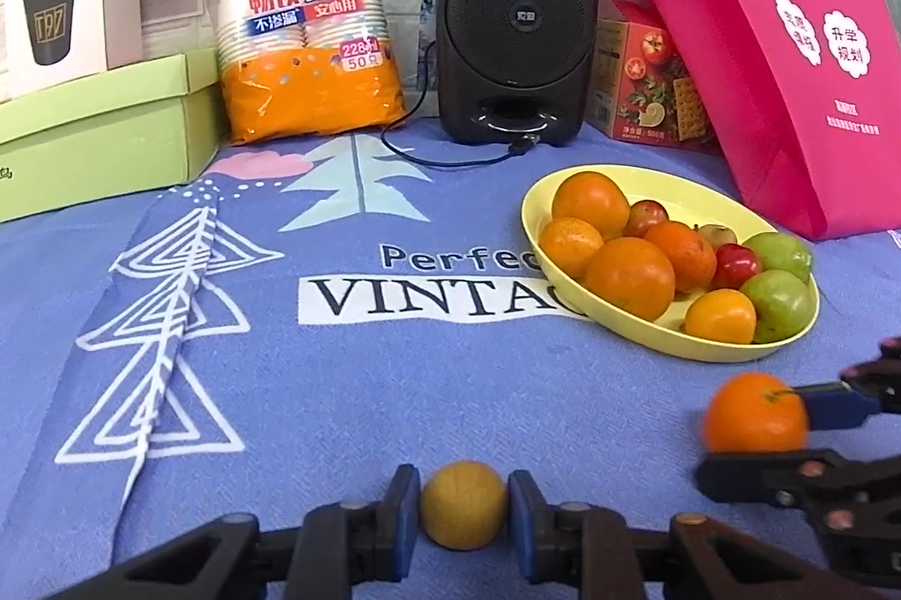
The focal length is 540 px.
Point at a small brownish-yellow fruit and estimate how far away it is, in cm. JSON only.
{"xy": [463, 506], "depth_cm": 14.1}
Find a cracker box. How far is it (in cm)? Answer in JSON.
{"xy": [652, 82], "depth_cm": 40.4}
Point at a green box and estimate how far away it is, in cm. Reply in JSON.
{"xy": [64, 147], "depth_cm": 27.8}
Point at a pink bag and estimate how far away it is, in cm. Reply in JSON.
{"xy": [781, 46], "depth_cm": 31.5}
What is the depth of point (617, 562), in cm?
8.0
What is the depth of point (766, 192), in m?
0.347
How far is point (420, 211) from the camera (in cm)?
31.2
